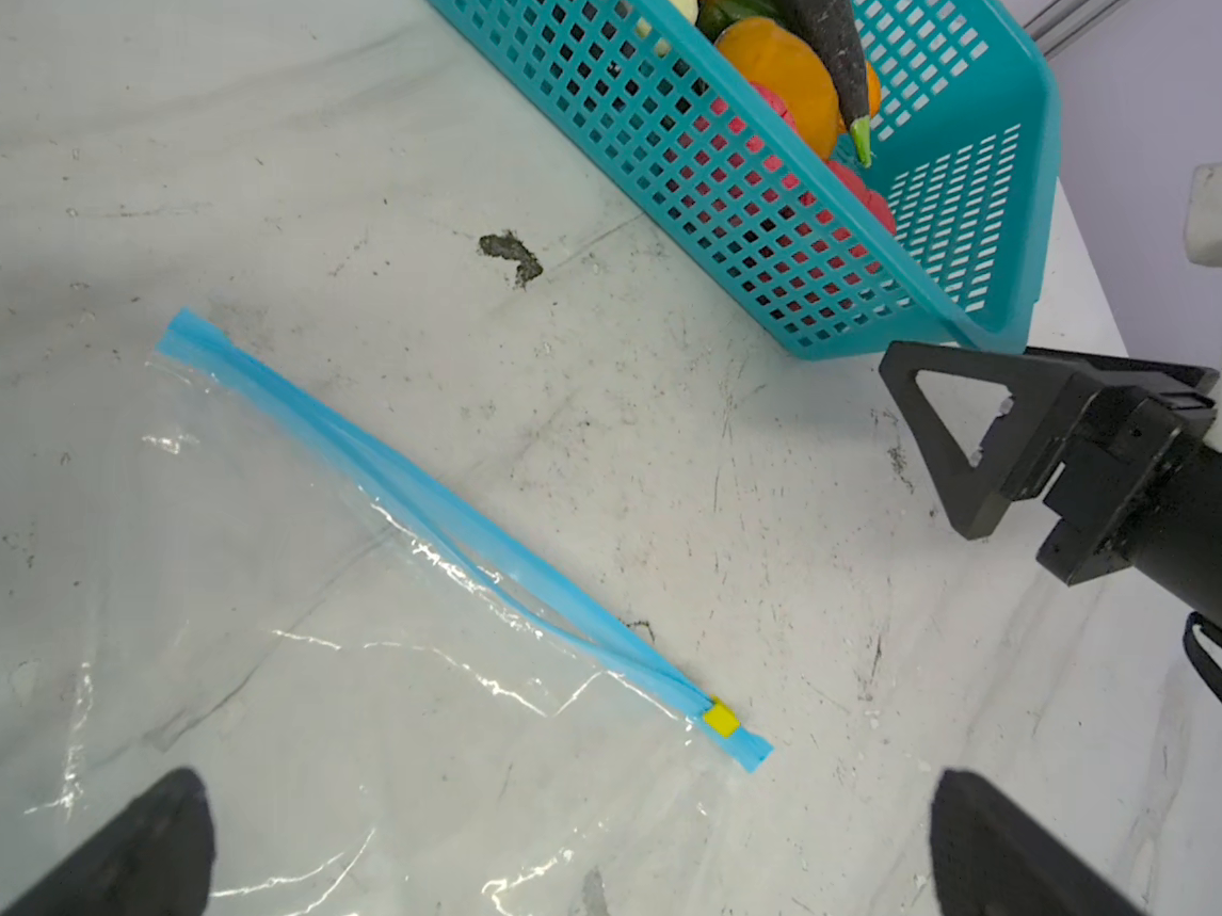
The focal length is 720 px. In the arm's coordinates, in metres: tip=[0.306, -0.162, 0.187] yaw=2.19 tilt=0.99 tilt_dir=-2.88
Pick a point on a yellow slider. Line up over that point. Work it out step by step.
Yellow slider: at (722, 717)
Spot straight below the gripper: (325, 791)
Error right in the picture ≈ 0.157 m
Error up in the picture ≈ 0.024 m
Picture right, in the arm's axes = (cos(yaw), sin(yaw)) = (cos(2.19), sin(2.19)) = (-0.580, 0.814)
Picture up, in the arm's axes = (-sin(yaw), cos(yaw)) = (-0.814, -0.580)
Move = error right · picture right + error up · picture up = 0.157 · (-0.580, 0.814) + 0.024 · (-0.814, -0.580) = (-0.111, 0.114) m
Target = tip + move = (0.306, -0.162) + (-0.111, 0.114) = (0.195, -0.048) m
Length of the move = √((-0.111)² + 0.114²) = 0.159 m
Lined up already (within 0.02 m)? 0.159 ≥ 0.02, so no
